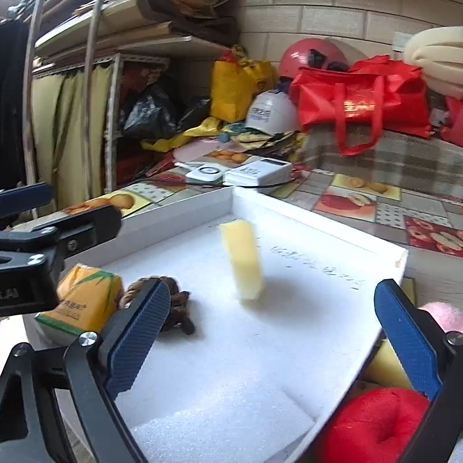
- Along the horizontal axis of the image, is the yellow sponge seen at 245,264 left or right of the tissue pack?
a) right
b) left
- a
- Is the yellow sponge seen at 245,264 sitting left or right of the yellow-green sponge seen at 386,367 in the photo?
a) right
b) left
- b
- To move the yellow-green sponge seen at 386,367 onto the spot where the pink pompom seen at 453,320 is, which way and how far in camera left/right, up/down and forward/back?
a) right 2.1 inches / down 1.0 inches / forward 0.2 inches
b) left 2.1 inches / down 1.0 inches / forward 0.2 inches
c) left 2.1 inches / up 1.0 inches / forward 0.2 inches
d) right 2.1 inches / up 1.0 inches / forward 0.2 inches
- d
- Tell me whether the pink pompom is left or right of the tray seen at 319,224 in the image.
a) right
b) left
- a
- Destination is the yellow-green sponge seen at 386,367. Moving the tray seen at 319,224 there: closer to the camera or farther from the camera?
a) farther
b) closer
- b
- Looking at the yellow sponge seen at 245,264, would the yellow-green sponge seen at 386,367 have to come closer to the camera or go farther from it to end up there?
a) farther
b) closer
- a
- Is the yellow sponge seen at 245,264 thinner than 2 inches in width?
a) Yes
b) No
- a
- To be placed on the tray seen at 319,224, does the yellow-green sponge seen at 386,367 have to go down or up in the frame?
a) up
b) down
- a
